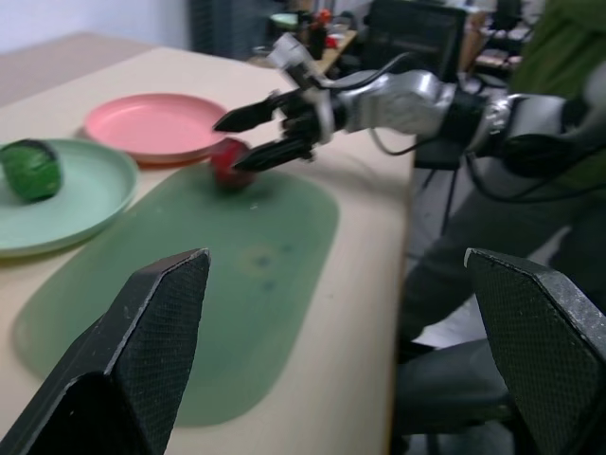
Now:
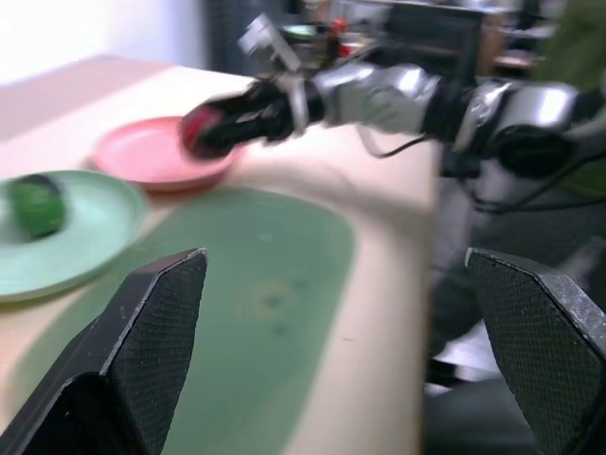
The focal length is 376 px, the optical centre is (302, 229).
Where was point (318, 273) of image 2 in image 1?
[303, 239]
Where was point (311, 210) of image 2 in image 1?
[297, 185]
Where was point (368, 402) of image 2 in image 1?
[348, 348]
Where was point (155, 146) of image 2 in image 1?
[145, 121]
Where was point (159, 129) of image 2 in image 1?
[149, 105]
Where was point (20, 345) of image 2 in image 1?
[22, 295]
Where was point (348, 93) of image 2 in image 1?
moved
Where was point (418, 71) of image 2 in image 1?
moved
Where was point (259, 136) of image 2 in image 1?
moved
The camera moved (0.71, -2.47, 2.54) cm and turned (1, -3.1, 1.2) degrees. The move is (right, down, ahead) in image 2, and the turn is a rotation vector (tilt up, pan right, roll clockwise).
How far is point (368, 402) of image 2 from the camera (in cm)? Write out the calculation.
Match in image 1: (348, 348)
Lens distortion: small
Without the rotation = (348, 348) rotated by (-1, 3.1, -1.2) degrees = (372, 355)
Shift in y = 355 − 402 = -47 px
Pixels from centre = 355 − 229 = 126 px
Depth = (focal length × move down − pixels from centre × move ahead) / shift = (376 × (-2.47) − 126 × 2.54) / (-47) = (-928.72 − 320.04) / (-47) = -1248.76 / (-47) = 26.6 cm
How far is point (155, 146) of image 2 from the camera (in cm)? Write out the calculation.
Match in image 1: (145, 121)
Lens distortion: small
Without the rotation = (145, 121) rotated by (-1, 3.1, -1.2) degrees = (167, 133)
Shift in y = 133 − 146 = -13 px
Pixels from centre = 133 − 229 = -96 px
Depth = (focal length × move down − pixels from centre × move ahead) / shift = (376 × (-2.47) − (-96) × 2.54) / (-13) = (-928.72 − (-243.84)) / (-13) = -684.88 / (-13) = 52.7 cm
